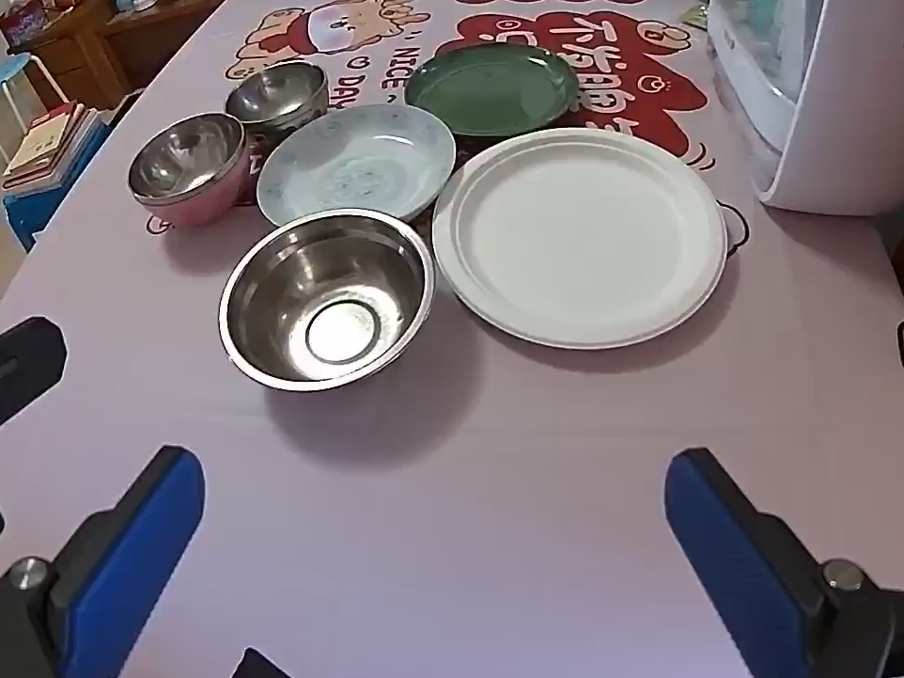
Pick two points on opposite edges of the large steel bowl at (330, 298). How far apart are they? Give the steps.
Physical size ~ 12.7 cm
Edges: (300, 219), (354, 380)
Size in pixels = sqrt((354 - 300)**2 + (380 - 219)**2) = 170 px
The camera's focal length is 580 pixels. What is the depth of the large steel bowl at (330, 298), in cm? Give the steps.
Depth = focal length * physical size / size in pixels = 580 * 12.7 / 170 = 43.3 cm
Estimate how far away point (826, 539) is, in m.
0.270
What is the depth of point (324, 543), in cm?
32.3
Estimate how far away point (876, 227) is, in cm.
40.4
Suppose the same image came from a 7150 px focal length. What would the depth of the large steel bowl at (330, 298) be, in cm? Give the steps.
Depth = focal length * physical size / size in pixels = 7150 * 12.7 / 170 = 534.1 cm
